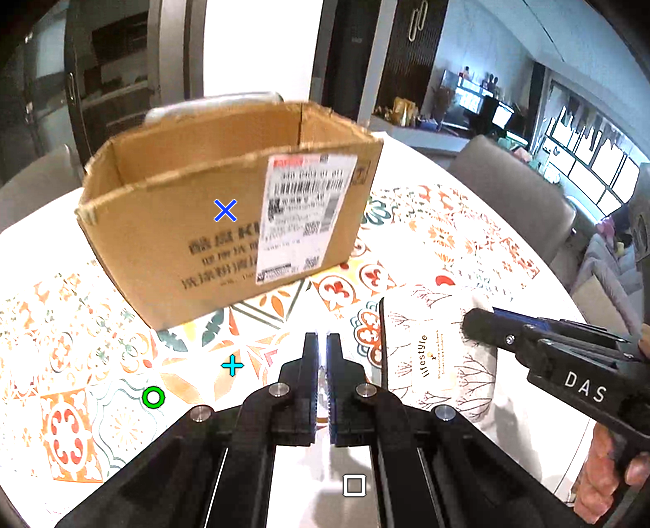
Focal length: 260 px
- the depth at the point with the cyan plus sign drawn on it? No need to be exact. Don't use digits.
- Twenty centimetres
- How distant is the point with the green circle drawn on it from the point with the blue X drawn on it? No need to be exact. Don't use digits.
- Seventeen centimetres
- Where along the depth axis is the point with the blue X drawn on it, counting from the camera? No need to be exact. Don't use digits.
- Sixteen centimetres
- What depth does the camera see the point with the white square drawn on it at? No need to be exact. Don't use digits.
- Fourteen centimetres
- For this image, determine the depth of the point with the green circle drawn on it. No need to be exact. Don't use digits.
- Sixteen centimetres
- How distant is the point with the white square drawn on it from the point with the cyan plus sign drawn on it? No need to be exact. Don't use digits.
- Fifteen centimetres
